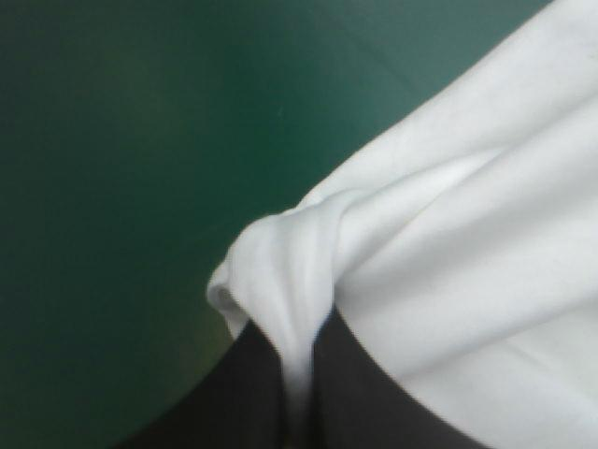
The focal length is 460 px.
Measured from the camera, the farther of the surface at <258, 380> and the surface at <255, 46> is the surface at <255, 46>.
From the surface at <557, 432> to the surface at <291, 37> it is 14.9 cm.
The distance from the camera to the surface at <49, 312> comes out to 18.9 cm.
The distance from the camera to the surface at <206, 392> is 7.3 cm.
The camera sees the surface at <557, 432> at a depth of 13.1 cm.
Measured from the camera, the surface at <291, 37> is 16.6 cm away.
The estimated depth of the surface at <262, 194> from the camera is 16.8 cm.
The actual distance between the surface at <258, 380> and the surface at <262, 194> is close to 9.7 cm.
